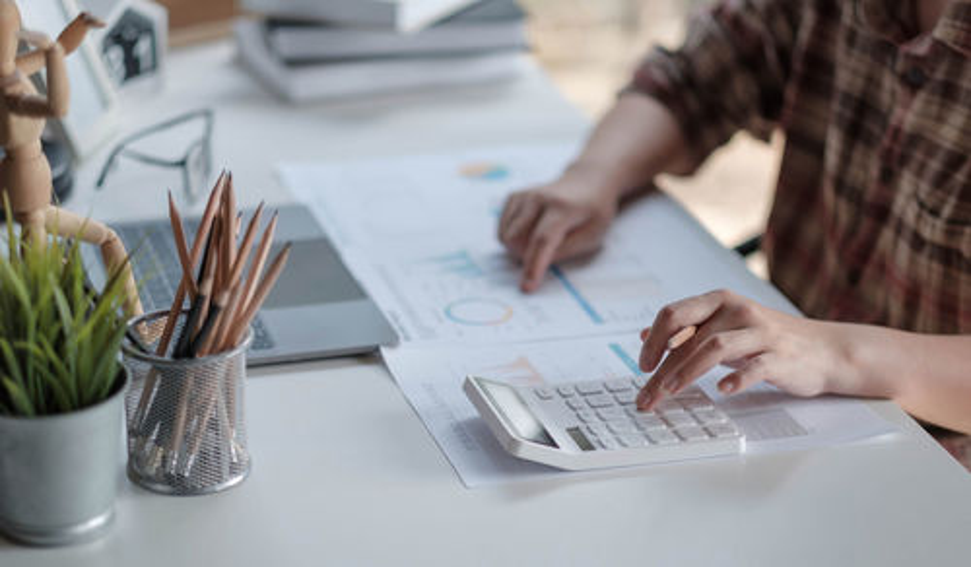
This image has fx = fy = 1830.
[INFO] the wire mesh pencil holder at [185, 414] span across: 0.08 meters
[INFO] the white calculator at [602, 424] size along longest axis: 0.20 meters
